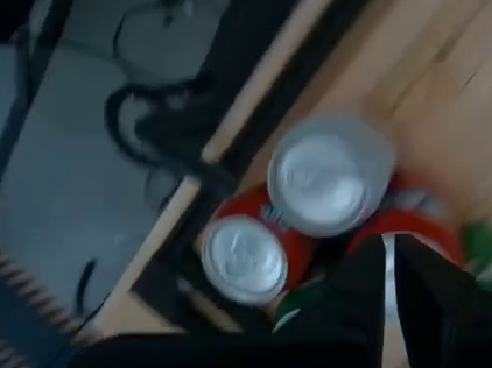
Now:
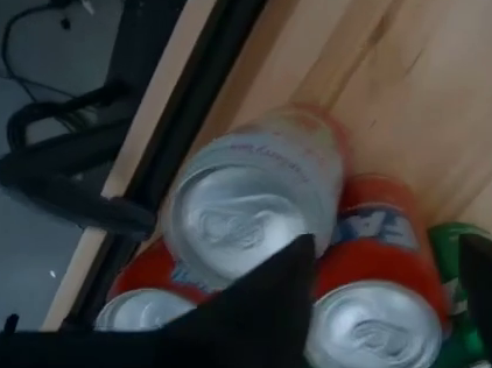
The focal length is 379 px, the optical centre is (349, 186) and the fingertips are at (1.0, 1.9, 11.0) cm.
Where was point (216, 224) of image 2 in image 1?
[299, 178]
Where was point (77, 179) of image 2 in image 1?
[183, 146]
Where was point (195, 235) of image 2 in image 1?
[284, 184]
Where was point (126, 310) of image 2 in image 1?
[222, 234]
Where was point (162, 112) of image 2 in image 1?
[257, 104]
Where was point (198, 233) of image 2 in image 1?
[287, 183]
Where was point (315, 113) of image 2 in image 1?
[379, 116]
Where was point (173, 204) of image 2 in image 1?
[271, 162]
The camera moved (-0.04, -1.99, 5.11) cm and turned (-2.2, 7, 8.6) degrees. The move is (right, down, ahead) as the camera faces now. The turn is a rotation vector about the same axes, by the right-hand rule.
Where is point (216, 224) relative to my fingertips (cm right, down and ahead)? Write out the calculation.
Same point in image 1: (299, 178)
Lens distortion: small
Without the rotation = (299, 178) rotated by (2.2, -7, -8.6) degrees = (249, 174)
Disparity in y = 174 − 224 = -50 px
Pixels from centre = 174 − 186 = -12 px
Depth = (focal length × move down − pixels from centre × move ahead) / disparity = (379 × (-1.99) − (-12) × 5.11) / (-50) = (-754.21 − (-61.32)) / (-50) = -692.89 / (-50) = 13.9 cm
Right of the camera = (x − centre x) × depth / focal length = (216 − 349) × 13.9 / 379 = -4.9 cm
Down from the camera = (y − centre y) × depth / focal length = (224 − 186) × 13.9 / 379 = 1.4 cm
Offset = (right, down, depth) − fingertips = (-4.9, 1.4, 13.9) − (1.0, 1.9, 11.0) = (-5.9, -0.5, 2.9) cm
Between the fingers? no
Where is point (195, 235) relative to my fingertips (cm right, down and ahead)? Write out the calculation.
Same point in image 1: (284, 184)
Lens distortion: small
Without the rotation = (284, 184) rotated by (2.2, -7, -8.6) degrees = (235, 183)
Disparity in y = 183 − 235 = -52 px
Pixels from centre = 183 − 186 = -3 px
Depth = (focal length × move down − pixels from centre × move ahead) / disparity = (379 × (-1.99) − (-3) × 5.11) / (-52) = (-754.21 − (-15.33)) / (-52) = -738.88 / (-52) = 14.2 cm
Right of the camera = (x − centre x) × depth / focal length = (195 − 349) × 14.2 / 379 = -5.8 cm
Down from the camera = (y − centre y) × depth / focal length = (235 − 186) × 14.2 / 379 = 1.8 cm
Offset = (right, down, depth) − fingertips = (-5.8, 1.8, 14.2) − (1.0, 1.9, 11.0) = (-6.8, -0.1, 3.2) cm
Between the fingers? no
